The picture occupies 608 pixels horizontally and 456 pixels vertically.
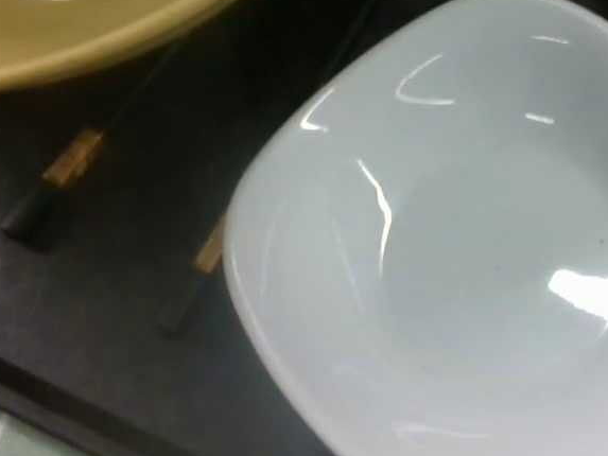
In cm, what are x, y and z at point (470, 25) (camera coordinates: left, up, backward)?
(-4.0, 5.0, -23.1)

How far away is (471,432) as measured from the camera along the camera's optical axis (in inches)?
8.56

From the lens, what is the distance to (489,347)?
0.229 metres

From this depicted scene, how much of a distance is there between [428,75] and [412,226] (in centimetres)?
3.8

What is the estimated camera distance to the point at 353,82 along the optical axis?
0.233m

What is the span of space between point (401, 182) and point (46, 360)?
10.5 centimetres

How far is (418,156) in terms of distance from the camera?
0.241m

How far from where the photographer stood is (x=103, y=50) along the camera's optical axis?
0.621ft

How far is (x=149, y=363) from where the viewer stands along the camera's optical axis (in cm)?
26.1

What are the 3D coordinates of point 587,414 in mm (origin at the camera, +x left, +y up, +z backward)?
(-63, -42, -212)

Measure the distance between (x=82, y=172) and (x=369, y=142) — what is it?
90 mm

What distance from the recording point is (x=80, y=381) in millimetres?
263

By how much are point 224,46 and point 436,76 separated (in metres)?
0.077

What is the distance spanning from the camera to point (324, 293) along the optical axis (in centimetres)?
22.6

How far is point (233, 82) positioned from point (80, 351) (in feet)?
0.278

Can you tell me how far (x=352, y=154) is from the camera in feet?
0.772

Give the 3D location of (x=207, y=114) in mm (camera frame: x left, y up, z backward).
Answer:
(27, 33, -281)

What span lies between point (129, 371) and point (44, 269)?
0.131ft
